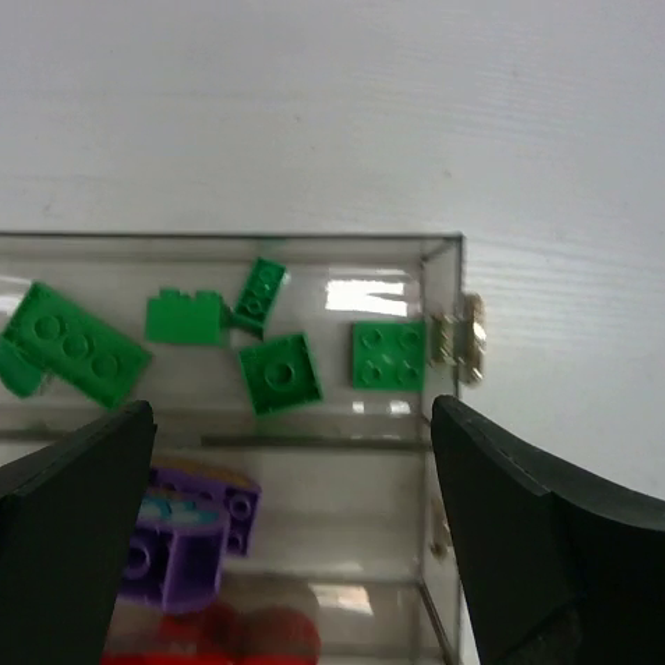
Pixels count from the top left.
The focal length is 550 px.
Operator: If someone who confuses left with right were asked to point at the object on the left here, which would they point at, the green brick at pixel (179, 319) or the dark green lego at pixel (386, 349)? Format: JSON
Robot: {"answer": "the dark green lego"}
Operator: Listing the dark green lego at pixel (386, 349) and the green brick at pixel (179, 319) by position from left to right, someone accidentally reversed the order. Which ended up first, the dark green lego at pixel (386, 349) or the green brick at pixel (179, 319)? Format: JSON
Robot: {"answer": "the dark green lego"}
